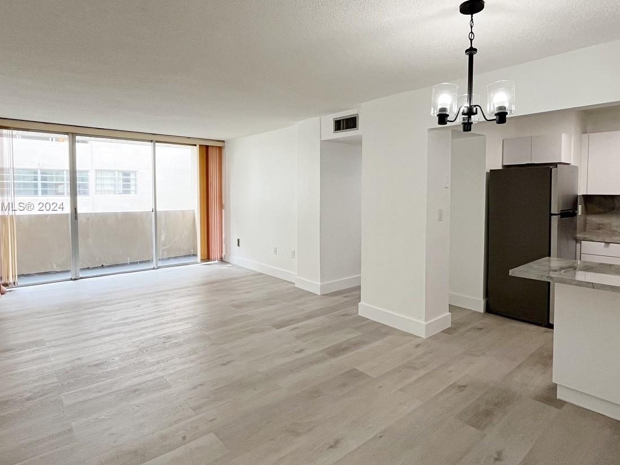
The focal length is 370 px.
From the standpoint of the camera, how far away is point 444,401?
8.61ft

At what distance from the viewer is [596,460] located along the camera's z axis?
2.01m

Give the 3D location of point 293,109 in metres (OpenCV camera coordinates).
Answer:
(-0.20, -1.59, 4.64)

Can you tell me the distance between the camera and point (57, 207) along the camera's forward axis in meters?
6.32

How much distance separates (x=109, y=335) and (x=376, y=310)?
9.24 ft

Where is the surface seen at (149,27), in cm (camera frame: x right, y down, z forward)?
(-100, -130, 231)

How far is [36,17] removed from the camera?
2.21m

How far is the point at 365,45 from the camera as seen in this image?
2.49 meters

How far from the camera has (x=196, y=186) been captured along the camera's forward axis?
7712mm

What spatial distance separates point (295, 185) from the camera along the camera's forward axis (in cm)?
597

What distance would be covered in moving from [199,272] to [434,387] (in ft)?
16.8

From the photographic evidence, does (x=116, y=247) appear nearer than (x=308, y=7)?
No

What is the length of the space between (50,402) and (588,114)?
6677 millimetres

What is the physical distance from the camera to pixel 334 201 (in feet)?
17.9

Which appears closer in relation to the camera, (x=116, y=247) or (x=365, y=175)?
(x=365, y=175)

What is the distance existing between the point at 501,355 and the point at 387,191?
1.92m

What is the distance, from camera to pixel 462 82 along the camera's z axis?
3.21 metres

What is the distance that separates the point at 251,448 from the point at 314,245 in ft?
11.3

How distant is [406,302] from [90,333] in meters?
3.31

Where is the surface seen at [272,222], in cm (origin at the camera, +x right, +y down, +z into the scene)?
(-63, -21, 651)

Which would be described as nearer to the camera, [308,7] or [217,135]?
[308,7]

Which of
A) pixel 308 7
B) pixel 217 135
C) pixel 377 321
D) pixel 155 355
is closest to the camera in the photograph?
pixel 308 7

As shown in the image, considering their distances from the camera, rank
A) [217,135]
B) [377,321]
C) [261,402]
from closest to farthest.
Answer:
[261,402] < [377,321] < [217,135]
